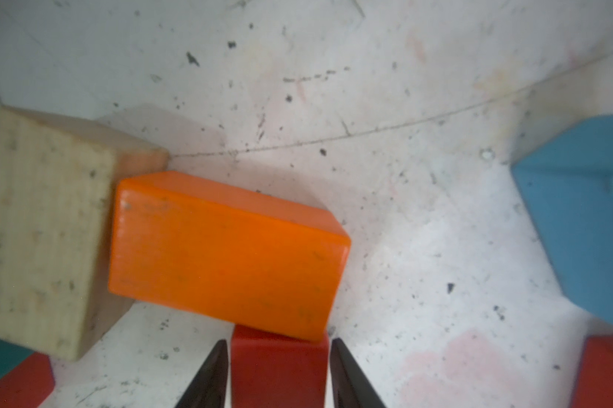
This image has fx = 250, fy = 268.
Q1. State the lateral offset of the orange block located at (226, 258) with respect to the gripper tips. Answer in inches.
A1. The left/right gap between the gripper fingers and the orange block located at (226, 258) measures 0.5in to the left.

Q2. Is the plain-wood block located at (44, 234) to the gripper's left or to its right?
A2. With respect to the fingers, the plain-wood block located at (44, 234) is located on the left.

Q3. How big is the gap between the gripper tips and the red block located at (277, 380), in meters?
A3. The red block located at (277, 380) sits 0.024m from the gripper's fingertips.

